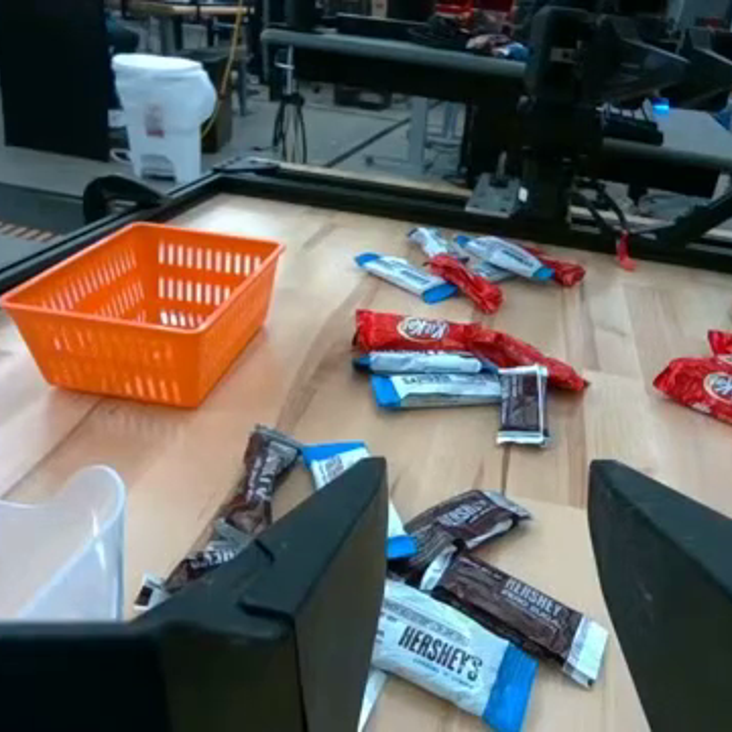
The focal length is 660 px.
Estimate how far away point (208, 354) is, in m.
0.365
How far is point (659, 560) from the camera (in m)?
0.079
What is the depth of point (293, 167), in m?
0.821
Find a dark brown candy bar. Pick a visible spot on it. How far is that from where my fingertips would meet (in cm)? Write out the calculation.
Where the fingertips would meet: pixel (491, 487), depth ≈ 11.0 cm
Dark brown candy bar: pixel (513, 608), depth ≈ 26.4 cm
Ahead = object depth - fingertip depth = 26.4 - 11.0 = 15.4 cm
Right of the fingertips ≈ 2.3 cm
Down from the fingertips ≈ 7.6 cm
Total distance = √(ahead² + right² + down²) = √(15.4² + 2.3² + 7.6²) = 17.3 cm
